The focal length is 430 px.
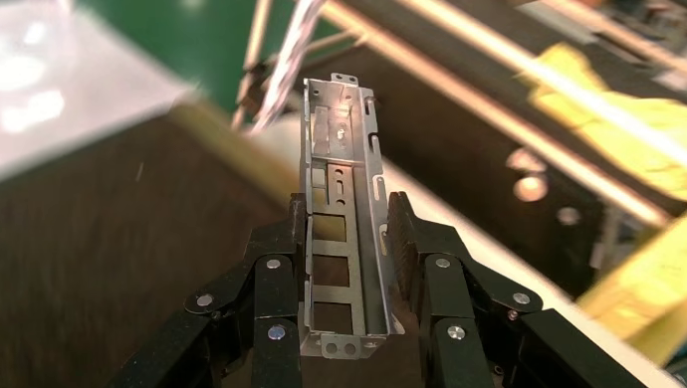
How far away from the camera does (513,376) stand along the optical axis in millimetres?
106

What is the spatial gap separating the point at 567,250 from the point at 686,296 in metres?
0.439

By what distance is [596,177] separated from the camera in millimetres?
858

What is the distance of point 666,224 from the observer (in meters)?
0.848

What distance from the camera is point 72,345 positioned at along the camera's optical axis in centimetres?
27.6

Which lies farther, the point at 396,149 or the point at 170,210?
the point at 396,149

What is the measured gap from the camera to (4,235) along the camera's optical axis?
0.299 m

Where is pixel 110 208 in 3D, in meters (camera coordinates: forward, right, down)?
(0.347, -0.193, 0.012)

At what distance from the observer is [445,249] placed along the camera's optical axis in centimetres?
12.8

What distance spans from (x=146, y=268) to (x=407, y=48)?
29.23 inches

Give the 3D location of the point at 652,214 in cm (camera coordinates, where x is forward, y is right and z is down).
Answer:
(85.4, 59.3, 4.0)

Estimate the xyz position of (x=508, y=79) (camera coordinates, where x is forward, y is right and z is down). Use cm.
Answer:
(89.3, 33.1, -23.2)

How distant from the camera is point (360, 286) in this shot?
154 mm

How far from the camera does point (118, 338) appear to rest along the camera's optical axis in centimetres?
29.3

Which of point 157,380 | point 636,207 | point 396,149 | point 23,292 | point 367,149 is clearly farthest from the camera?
point 396,149

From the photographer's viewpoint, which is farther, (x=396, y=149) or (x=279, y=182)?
(x=396, y=149)

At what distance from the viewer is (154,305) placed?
1.038 feet

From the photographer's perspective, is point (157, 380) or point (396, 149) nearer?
point (157, 380)

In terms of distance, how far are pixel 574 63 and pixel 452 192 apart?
44.9 cm

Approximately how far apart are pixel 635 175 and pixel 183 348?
97.9 cm

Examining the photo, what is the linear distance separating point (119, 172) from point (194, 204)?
7.0cm

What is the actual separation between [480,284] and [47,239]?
1.061ft

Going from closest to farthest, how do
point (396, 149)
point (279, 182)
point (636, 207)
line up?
point (279, 182), point (636, 207), point (396, 149)
